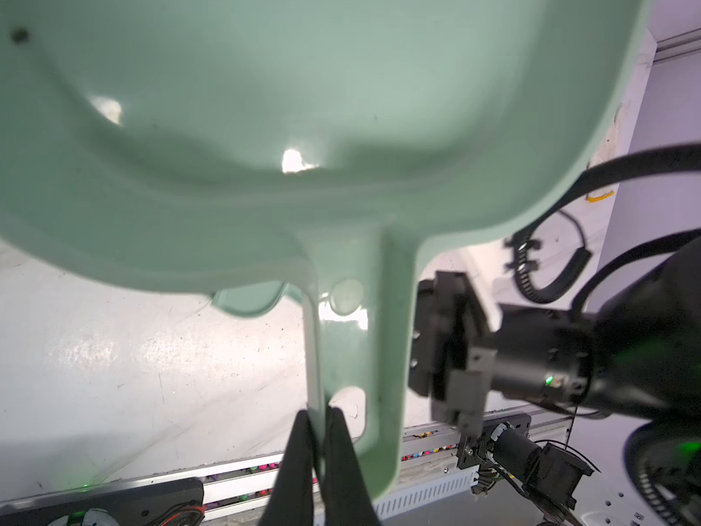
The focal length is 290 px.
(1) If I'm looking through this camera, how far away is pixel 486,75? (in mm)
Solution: Roughly 84 millimetres from the viewpoint.
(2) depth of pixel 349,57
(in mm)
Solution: Estimated at 70 millimetres.
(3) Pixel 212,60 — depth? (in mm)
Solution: 60 millimetres or so.
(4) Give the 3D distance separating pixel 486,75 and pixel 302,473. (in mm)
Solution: They're about 106 millimetres apart.
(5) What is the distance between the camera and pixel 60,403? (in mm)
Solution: Around 210 millimetres.
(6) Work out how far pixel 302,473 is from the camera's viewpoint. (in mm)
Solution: 69 millimetres or so.
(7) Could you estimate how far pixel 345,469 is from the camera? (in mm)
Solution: 70 millimetres.
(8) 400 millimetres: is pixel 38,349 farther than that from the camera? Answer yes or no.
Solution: no
